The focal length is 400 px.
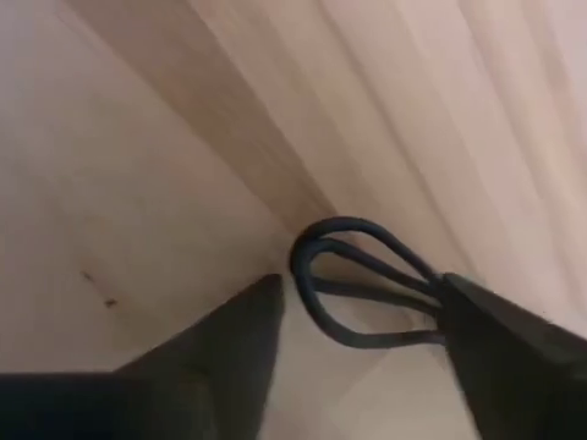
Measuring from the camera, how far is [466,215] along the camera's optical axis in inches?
4.74

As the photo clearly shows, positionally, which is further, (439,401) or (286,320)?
(439,401)

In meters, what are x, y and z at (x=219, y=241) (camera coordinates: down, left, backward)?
(0.005, 0.018, -0.099)

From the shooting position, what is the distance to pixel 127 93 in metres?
0.09

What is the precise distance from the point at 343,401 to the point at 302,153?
7.6cm

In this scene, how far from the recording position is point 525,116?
4.70 inches

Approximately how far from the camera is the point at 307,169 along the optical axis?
102 millimetres

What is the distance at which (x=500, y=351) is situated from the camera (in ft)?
0.24

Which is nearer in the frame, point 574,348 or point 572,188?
point 574,348

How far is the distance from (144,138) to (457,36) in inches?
3.42

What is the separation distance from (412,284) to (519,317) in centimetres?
4.0

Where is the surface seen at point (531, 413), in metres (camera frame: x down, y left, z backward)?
(0.033, -0.040, -0.063)

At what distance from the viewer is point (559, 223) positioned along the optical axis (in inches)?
5.25

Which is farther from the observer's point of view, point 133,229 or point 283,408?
point 283,408

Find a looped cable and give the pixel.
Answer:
(357, 287)

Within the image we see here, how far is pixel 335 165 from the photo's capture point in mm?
104

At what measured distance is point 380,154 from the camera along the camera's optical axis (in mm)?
107
